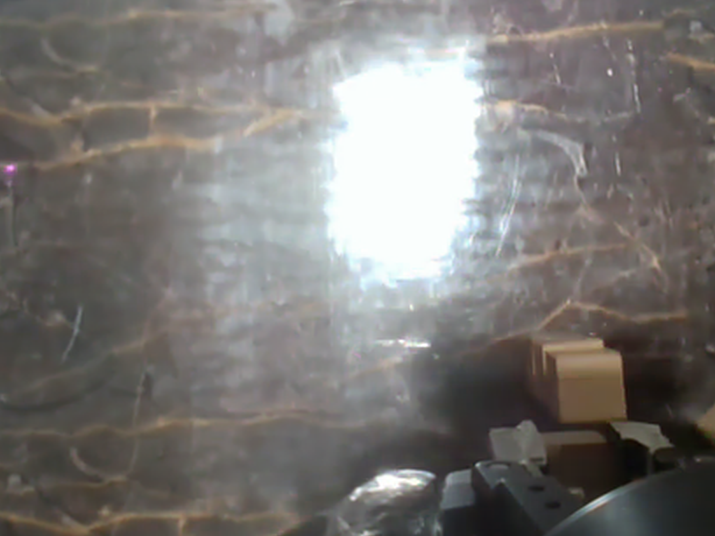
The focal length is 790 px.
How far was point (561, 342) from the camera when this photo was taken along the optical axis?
0.256 meters

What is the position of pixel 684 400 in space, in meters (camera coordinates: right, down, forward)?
(0.120, 0.049, 0.283)

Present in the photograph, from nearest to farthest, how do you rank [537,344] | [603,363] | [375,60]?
[603,363] → [537,344] → [375,60]

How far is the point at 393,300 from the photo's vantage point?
0.955 feet

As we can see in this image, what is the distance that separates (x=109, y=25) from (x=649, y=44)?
0.196 meters

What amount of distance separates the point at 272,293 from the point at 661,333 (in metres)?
0.144

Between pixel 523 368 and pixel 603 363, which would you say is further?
pixel 523 368

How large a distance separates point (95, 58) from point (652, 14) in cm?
20.3

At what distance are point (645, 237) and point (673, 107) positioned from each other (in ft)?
0.160

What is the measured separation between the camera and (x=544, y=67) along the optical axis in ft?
0.939

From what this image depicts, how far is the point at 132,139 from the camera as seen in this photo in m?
0.298

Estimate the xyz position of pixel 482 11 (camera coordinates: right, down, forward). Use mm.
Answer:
(46, -94, 288)

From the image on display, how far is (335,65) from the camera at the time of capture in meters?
0.292

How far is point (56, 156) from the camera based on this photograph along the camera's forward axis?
299mm

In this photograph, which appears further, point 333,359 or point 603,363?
point 333,359

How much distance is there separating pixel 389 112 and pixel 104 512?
0.584ft

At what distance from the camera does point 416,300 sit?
0.290 m

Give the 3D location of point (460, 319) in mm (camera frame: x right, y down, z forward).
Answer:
(38, 19, 289)

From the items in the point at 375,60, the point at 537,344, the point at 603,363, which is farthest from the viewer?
the point at 375,60

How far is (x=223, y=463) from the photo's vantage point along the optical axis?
0.295m

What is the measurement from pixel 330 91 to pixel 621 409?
0.497 ft

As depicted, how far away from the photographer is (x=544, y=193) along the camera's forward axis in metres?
0.286
